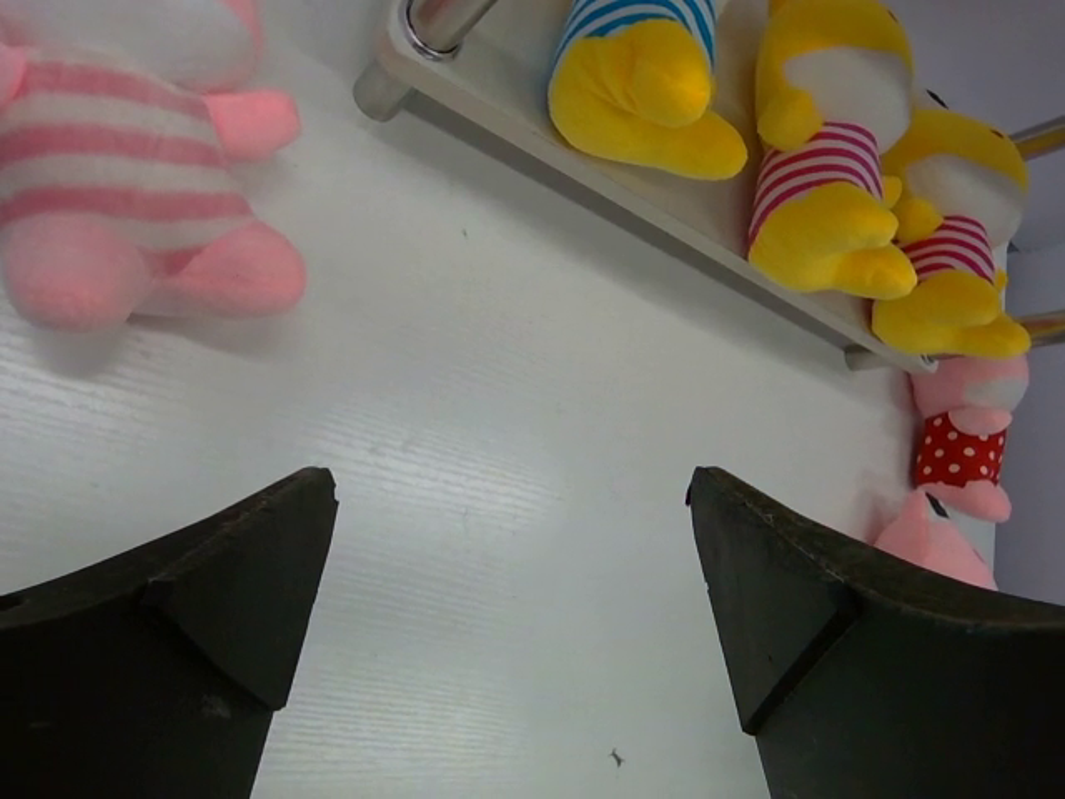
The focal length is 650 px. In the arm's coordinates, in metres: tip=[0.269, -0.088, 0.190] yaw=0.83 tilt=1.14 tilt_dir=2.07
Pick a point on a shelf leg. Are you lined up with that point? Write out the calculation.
Shelf leg: at (438, 34)
Spot straight below the gripper: (294, 494)
Error right in the picture ≈ 0.027 m
Error up in the picture ≈ 0.190 m
Picture right, in the arm's axes = (cos(yaw), sin(yaw)) = (cos(0.83), sin(0.83)) = (0.675, 0.738)
Picture up, in the arm's axes = (-sin(yaw), cos(yaw)) = (-0.738, 0.675)
Move = error right × picture right + error up × picture up = 0.027 × (0.675, 0.738) + 0.190 × (-0.738, 0.675) = (-0.122, 0.148) m
Target = tip + move = (0.269, -0.088) + (-0.122, 0.148) = (0.147, 0.060) m
Distance to move = √((-0.122)² + 0.148²) = 0.192 m
Lined up (within 0.02 m)? 0.192 ≥ 0.02, so no
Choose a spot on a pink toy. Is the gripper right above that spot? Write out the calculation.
Pink toy: at (127, 217)
Spot straight below the gripper: (294, 494)
Error right in the picture ≈ -0.077 m
Error up in the picture ≈ 0.090 m
Picture right, in the arm's axes = (cos(yaw), sin(yaw)) = (cos(0.83), sin(0.83)) = (0.675, 0.738)
Picture up, in the arm's axes = (-sin(yaw), cos(yaw)) = (-0.738, 0.675)
Move = error right × picture right + error up × picture up = -0.077 × (0.675, 0.738) + 0.090 × (-0.738, 0.675) = (-0.118, 0.004) m
Target = tip + move = (0.269, -0.088) + (-0.118, 0.004) = (0.151, -0.084) m
Distance to move = √((-0.118)² + 0.004²) = 0.118 m
Lined up (within 0.02 m)? 0.118 ≥ 0.02, so no
